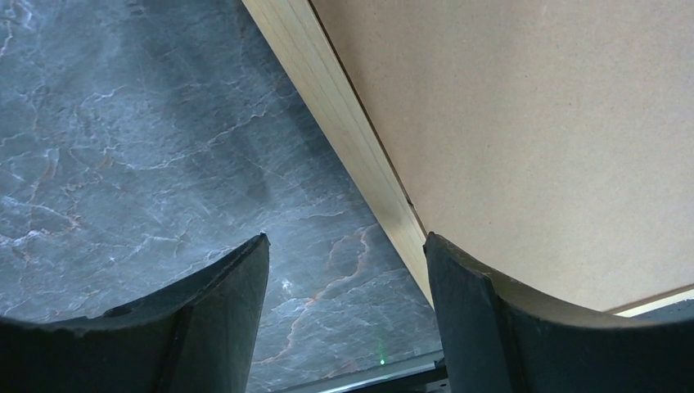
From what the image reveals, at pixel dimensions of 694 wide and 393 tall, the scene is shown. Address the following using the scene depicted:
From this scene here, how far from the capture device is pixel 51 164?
134 millimetres

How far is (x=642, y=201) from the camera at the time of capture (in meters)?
0.19

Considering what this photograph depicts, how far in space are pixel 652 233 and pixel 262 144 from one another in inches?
8.96

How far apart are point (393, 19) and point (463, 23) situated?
2.4cm

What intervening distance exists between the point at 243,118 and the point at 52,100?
0.06 meters

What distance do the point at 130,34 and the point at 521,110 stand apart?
0.459ft

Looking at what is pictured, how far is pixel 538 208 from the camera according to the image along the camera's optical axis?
18.0cm

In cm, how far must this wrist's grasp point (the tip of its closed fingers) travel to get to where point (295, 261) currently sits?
5.5

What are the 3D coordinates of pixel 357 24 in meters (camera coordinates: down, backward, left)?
(-0.054, -0.110, -0.001)

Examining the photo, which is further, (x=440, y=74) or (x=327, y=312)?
(x=327, y=312)

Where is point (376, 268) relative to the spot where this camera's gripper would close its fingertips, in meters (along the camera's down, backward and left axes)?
(0.023, -0.058, -0.016)

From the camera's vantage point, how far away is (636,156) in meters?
0.17

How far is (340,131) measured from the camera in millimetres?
126

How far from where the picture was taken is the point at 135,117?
0.13 m

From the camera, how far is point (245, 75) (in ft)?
0.40

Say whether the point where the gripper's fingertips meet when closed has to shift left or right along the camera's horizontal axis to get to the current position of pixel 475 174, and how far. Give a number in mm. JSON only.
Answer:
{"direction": "right", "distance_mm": 57}

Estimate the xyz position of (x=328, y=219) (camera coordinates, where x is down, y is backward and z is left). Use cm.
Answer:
(1.0, -17.5, 1.2)

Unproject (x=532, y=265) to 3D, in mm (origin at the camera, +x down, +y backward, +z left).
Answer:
(41, -213, -108)

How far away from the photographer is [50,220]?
151mm

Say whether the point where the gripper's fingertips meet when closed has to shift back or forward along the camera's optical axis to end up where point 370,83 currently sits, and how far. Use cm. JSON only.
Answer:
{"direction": "back", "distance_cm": 2.6}

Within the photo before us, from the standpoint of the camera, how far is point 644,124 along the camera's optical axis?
0.15m

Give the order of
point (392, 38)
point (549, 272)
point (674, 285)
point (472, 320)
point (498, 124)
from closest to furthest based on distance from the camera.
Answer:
point (472, 320)
point (392, 38)
point (498, 124)
point (549, 272)
point (674, 285)

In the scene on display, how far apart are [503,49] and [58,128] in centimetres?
16.0

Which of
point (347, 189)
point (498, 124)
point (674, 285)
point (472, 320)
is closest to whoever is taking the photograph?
point (472, 320)

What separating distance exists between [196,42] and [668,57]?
17.0cm

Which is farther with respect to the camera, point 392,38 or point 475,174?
point 475,174

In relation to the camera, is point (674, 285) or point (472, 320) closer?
point (472, 320)
